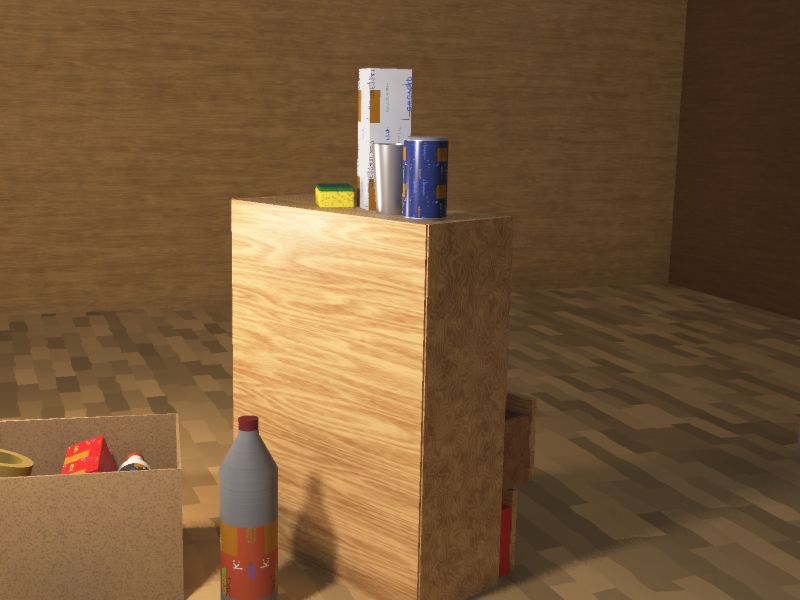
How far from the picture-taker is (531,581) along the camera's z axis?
178.2 centimetres

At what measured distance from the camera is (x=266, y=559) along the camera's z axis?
1.610 metres

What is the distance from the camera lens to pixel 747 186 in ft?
14.007

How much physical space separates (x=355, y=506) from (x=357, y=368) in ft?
0.746

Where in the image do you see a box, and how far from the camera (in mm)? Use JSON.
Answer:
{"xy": [380, 121], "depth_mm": 1684}

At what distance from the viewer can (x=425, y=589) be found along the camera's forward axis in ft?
5.378

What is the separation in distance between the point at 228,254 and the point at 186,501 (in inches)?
80.77

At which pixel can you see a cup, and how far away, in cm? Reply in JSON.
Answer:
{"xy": [388, 177], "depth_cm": 163.1}

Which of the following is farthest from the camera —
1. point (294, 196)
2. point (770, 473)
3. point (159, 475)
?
point (770, 473)

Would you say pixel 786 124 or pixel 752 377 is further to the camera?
pixel 786 124

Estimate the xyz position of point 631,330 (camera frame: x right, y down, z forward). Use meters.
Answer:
(0.819, 0.108, 3.780)

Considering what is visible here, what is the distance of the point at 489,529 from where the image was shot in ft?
5.682

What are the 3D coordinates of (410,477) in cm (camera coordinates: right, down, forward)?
(1.6, 26.7, 161.1)

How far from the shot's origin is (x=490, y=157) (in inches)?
172.34

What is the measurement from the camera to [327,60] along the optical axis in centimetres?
406.2

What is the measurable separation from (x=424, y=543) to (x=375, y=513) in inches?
3.93

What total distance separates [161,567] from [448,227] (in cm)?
69.3

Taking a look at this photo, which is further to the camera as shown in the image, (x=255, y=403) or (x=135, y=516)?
(x=255, y=403)

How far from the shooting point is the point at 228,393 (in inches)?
113.12
